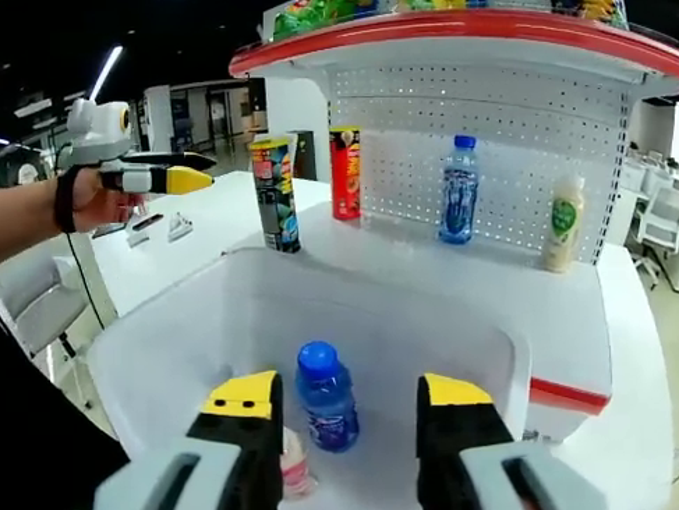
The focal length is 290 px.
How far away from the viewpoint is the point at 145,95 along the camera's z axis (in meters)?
4.914

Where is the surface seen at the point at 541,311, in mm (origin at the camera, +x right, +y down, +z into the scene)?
(294, 89, 352)

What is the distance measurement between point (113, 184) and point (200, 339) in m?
0.250

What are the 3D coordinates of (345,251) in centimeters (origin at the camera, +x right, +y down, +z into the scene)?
(1.0, -0.6, 54.6)

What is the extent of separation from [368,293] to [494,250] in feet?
1.067

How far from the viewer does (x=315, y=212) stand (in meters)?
0.724

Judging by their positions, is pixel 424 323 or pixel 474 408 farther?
pixel 424 323

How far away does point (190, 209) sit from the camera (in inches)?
52.71

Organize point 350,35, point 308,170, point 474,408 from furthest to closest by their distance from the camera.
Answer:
point 308,170 → point 350,35 → point 474,408

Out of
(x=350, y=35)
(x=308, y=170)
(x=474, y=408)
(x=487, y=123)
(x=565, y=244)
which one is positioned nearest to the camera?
(x=474, y=408)

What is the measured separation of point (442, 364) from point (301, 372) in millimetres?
156

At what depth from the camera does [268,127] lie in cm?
350.1

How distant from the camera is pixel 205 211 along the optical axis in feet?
4.238

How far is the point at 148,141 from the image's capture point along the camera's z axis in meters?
5.482

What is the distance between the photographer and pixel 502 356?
24.2 cm

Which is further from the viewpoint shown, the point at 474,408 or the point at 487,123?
the point at 487,123

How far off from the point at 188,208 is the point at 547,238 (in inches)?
58.59

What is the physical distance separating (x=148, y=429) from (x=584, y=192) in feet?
2.673

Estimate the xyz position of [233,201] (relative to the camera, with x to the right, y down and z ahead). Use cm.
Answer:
(-53.2, -26.2, 138.7)

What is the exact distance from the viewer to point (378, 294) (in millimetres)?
331

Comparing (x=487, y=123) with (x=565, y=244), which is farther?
(x=487, y=123)

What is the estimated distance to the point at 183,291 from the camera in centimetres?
35.9

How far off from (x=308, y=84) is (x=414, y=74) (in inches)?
109.40
